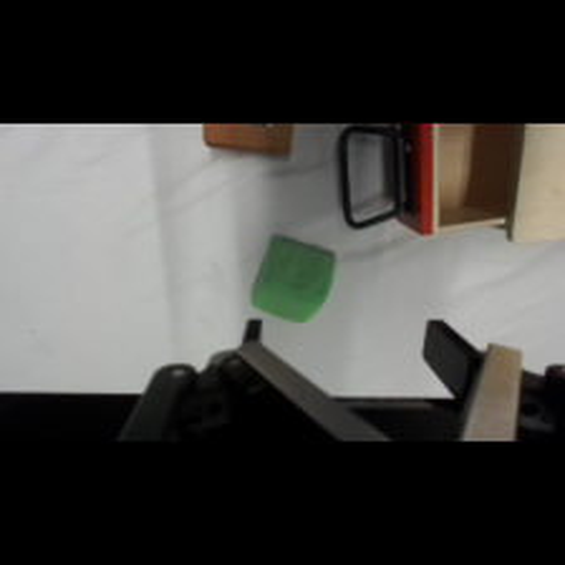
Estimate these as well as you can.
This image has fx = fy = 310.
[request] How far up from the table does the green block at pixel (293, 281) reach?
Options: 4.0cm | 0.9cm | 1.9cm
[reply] 4.0cm
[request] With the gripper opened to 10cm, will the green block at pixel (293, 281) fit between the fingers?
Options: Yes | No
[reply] Yes
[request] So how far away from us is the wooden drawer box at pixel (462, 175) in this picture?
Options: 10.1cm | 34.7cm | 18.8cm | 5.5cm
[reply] 34.7cm
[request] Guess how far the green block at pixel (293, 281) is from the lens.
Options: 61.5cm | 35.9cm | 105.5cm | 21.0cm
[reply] 35.9cm
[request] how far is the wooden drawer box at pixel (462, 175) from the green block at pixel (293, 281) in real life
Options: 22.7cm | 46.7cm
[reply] 22.7cm
